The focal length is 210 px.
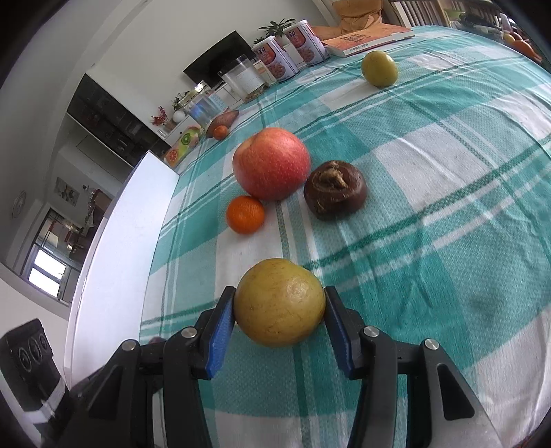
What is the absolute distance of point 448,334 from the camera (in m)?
0.073

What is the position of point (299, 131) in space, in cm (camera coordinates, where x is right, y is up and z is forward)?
(2.5, 12.9, 23.6)

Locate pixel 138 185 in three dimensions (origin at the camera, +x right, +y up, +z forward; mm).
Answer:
(-261, 96, 323)

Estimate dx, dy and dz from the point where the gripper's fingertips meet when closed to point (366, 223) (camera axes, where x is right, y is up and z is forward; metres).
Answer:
(0.057, 0.046, 0.003)

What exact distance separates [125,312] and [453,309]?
34.5 cm

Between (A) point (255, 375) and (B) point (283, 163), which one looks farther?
(B) point (283, 163)

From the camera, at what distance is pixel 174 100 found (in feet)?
7.336

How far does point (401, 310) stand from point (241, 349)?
0.110 meters

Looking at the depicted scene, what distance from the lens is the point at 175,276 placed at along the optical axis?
0.781 feet

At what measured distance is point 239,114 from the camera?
1.401ft

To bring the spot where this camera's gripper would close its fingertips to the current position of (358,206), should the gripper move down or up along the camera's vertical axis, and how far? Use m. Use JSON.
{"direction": "up", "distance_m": 0.056}

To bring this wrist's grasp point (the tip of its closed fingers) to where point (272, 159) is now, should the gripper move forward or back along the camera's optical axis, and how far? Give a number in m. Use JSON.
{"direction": "forward", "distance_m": 0.025}

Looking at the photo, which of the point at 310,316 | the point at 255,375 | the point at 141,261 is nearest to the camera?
the point at 310,316

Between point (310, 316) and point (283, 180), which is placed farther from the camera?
point (283, 180)

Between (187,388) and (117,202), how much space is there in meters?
0.343

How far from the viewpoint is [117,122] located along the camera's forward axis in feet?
7.028

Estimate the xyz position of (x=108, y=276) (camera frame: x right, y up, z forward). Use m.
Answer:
(-0.237, -0.055, 0.221)

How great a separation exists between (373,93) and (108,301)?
0.436 m

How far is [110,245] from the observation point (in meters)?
0.239

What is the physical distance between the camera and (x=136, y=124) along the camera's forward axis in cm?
227.7

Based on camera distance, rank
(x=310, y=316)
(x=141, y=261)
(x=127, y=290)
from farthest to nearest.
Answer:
(x=141, y=261), (x=127, y=290), (x=310, y=316)

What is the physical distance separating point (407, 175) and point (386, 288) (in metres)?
0.084

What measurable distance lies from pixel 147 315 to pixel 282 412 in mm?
233

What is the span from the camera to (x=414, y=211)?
4.55 inches

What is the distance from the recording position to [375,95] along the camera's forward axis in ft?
0.641

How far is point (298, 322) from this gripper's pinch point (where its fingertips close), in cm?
3.9
